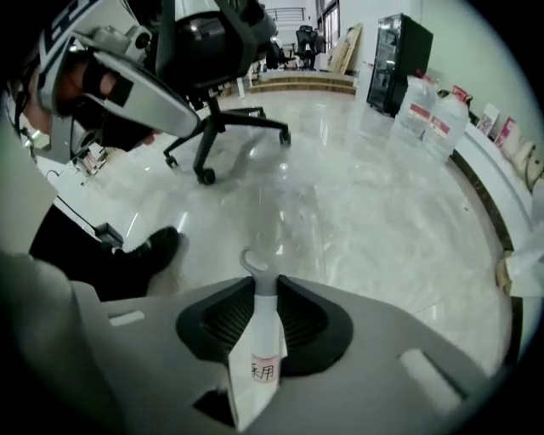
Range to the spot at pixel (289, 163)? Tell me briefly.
49.0 cm or so.

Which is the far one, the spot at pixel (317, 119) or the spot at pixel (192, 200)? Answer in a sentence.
The farther one is the spot at pixel (317, 119).

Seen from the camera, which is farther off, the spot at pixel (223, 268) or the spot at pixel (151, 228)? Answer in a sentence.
That's the spot at pixel (151, 228).

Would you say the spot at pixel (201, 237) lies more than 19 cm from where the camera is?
Yes

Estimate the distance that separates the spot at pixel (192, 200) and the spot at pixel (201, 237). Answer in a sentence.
It comes to 17.4 cm.

